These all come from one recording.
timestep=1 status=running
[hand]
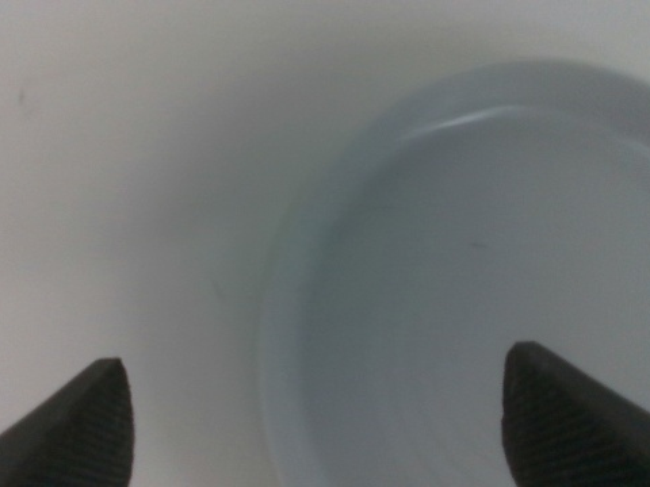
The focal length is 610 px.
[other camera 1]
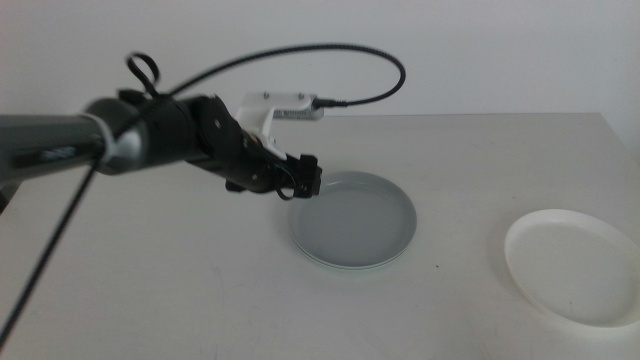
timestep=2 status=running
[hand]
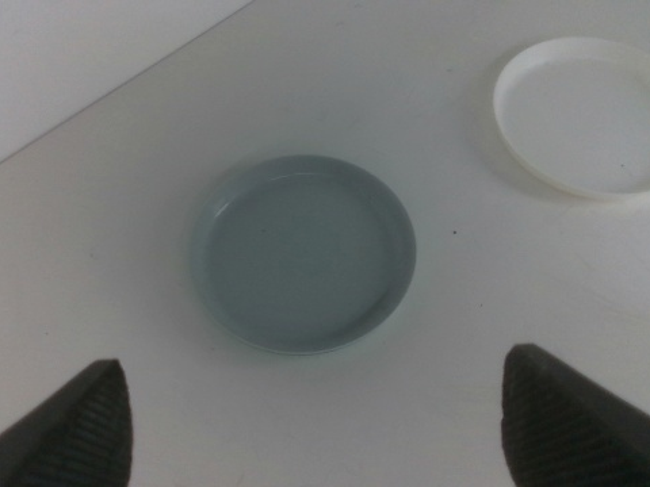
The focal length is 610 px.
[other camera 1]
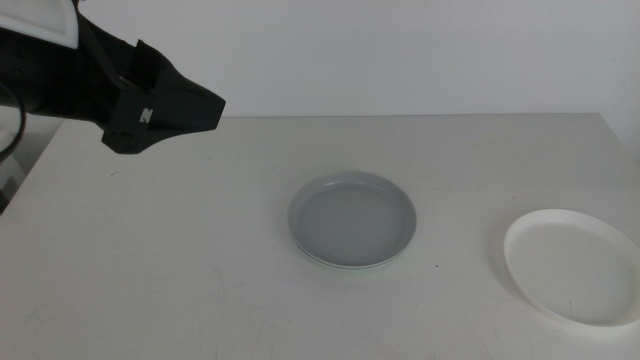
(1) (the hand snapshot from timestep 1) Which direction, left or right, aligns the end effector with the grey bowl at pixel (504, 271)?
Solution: Right
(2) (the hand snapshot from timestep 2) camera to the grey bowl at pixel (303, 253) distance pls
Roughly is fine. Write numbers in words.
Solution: Twenty-one inches
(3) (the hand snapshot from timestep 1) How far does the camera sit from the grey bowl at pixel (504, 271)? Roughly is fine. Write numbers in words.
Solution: Eight inches
